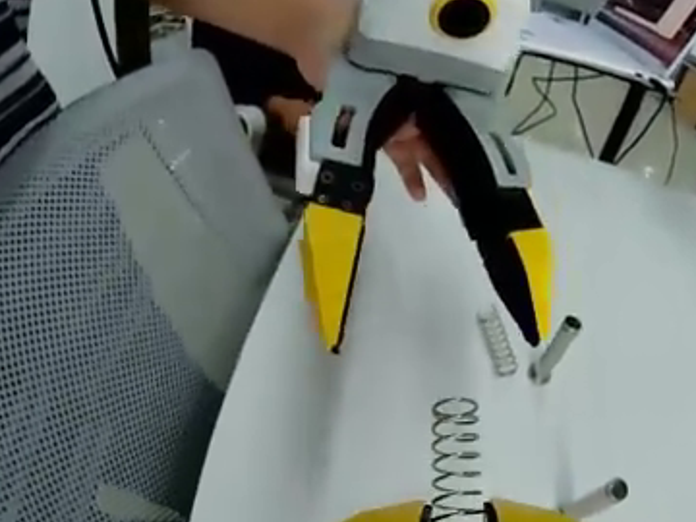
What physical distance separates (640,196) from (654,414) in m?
0.358

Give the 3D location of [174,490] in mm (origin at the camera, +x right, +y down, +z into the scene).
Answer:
(-113, 128, 204)

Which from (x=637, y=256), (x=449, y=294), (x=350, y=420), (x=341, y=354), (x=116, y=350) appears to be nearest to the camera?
(x=116, y=350)

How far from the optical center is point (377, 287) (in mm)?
304

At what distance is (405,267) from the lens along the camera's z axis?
1.051 feet

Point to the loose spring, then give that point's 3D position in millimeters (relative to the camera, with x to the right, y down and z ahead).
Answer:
(497, 339), at (102, 53, 264)

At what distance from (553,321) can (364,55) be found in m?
0.234

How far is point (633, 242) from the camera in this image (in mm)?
366

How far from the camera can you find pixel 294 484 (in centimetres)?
19.6

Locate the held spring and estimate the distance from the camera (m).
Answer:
[459, 459], 0.205 m

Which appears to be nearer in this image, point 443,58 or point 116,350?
point 443,58

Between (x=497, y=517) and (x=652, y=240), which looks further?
(x=652, y=240)

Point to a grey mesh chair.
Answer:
[22,354]

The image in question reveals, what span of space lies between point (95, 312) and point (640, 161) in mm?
3326

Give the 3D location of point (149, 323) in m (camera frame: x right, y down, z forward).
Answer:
(-0.118, 0.031, 0.220)

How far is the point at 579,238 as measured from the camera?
1.189 ft

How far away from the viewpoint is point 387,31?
0.157 meters

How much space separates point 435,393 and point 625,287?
0.223 m

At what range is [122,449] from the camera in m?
0.183

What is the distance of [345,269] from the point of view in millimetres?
140
